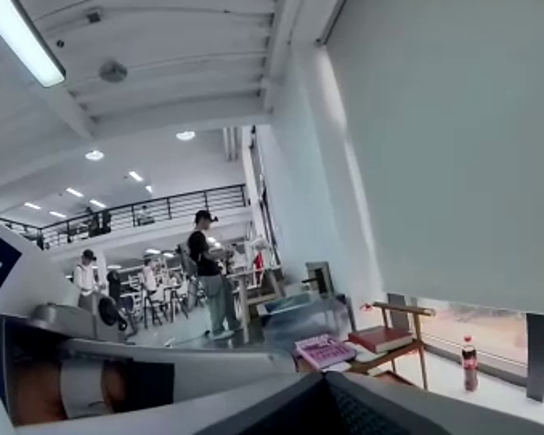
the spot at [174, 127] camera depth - 2.59 metres
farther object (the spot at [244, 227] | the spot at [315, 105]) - the spot at [244, 227]
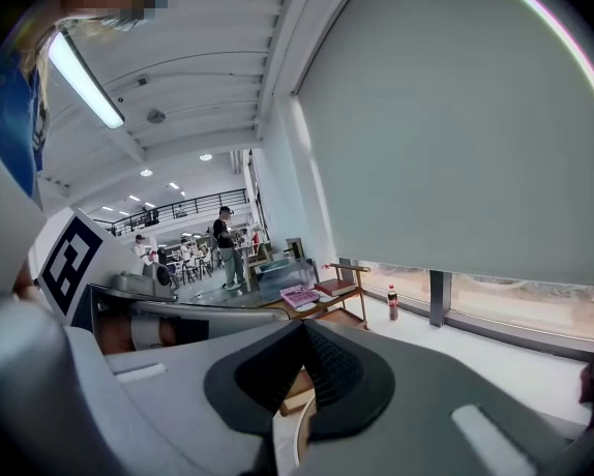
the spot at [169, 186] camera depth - 3.71 metres
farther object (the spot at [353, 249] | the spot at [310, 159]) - the spot at [310, 159]
